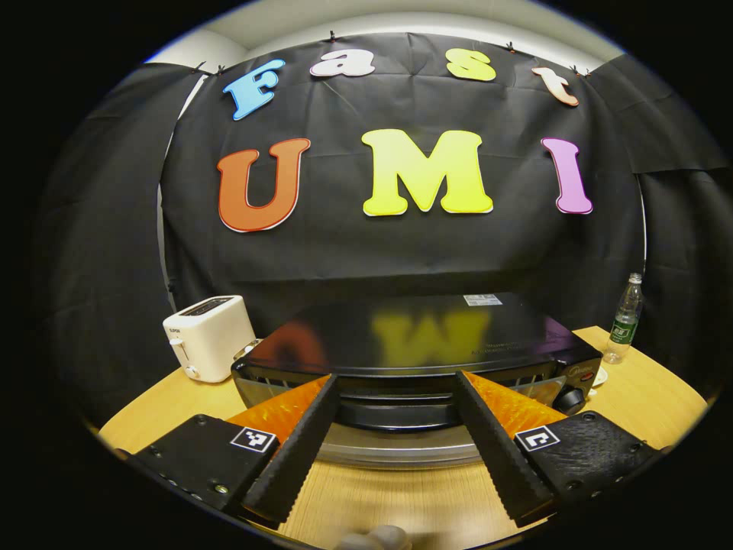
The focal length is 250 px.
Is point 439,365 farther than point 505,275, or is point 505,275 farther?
point 505,275

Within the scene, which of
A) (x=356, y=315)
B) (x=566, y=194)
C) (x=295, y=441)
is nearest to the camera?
(x=295, y=441)

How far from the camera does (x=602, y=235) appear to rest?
457mm

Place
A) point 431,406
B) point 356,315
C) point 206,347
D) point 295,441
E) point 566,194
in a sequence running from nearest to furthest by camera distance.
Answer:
point 295,441
point 431,406
point 356,315
point 206,347
point 566,194

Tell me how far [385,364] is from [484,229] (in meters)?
0.482

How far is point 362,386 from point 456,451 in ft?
0.316

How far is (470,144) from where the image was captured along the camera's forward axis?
495 millimetres

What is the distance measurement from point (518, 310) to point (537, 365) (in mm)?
117

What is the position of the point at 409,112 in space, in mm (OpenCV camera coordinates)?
(95, -491, 504)

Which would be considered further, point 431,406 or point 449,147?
point 449,147

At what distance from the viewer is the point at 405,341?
198 mm

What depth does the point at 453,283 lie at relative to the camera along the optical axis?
21.12 inches

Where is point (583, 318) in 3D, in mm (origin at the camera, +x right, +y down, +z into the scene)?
(661, 151, 517)

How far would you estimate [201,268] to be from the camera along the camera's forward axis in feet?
1.973

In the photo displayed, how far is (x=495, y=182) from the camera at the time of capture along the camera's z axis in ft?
1.645

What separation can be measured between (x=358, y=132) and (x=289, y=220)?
1.005 feet

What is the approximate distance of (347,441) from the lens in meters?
0.141

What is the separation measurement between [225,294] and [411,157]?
63.0 centimetres

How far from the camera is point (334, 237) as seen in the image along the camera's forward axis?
553 mm

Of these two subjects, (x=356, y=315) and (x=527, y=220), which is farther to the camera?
(x=527, y=220)

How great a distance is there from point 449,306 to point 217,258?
2.017 ft

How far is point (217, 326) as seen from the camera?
0.386 meters

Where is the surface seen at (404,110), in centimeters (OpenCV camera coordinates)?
(8.0, -50.0, 50.4)
